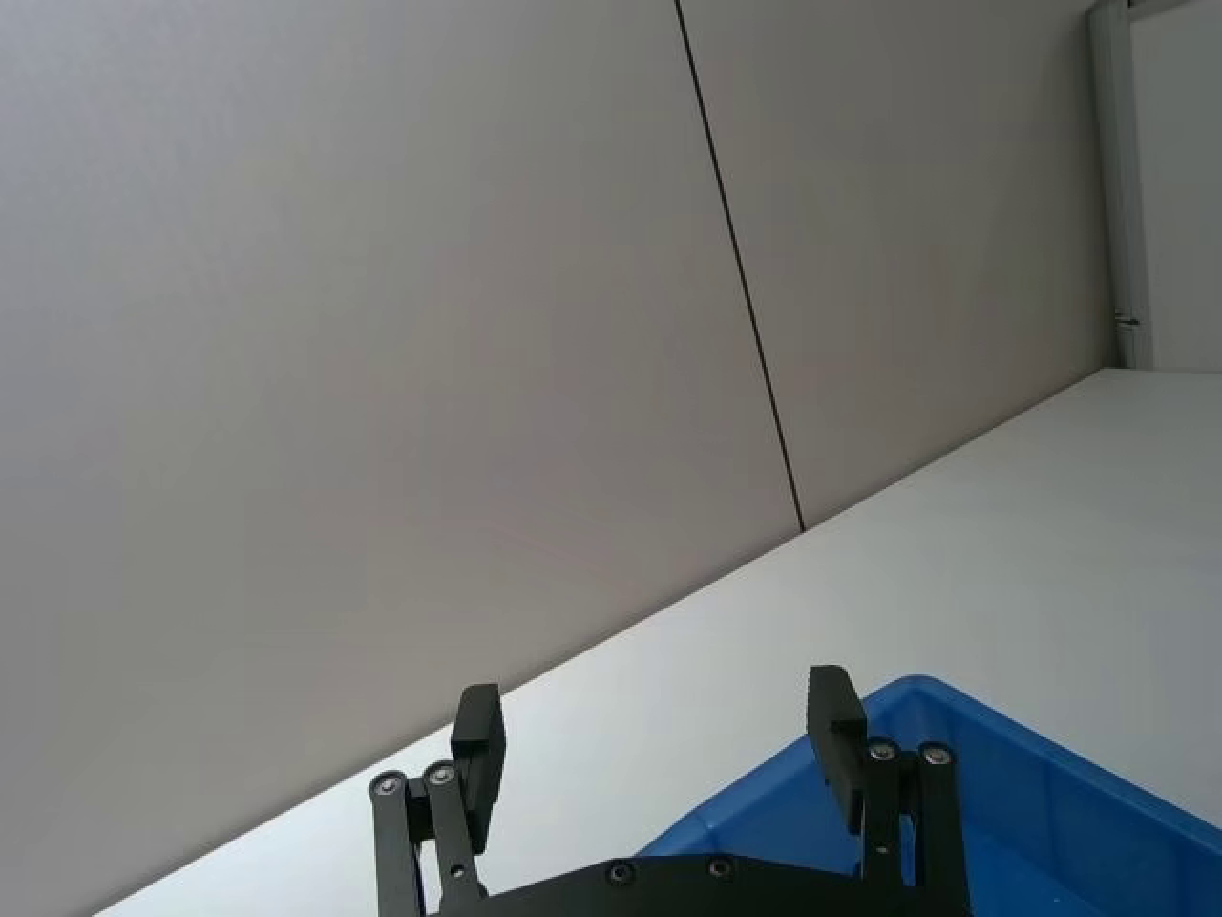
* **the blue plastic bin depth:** 0.29 m
